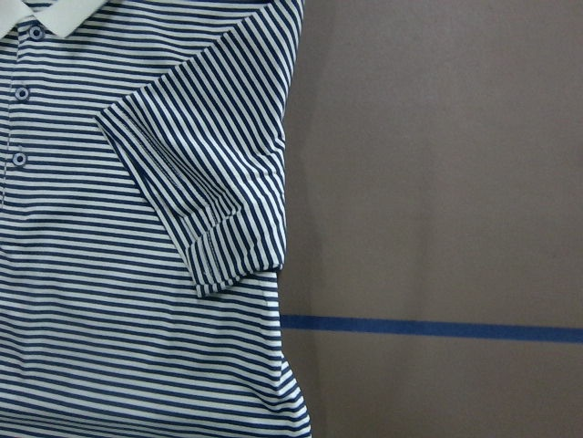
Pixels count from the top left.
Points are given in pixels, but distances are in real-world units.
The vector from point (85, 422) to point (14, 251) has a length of 13 centimeters.
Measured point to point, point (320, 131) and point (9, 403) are 30 centimeters apart.
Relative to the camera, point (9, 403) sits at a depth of 30 centimeters.
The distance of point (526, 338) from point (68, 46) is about 39 centimeters.
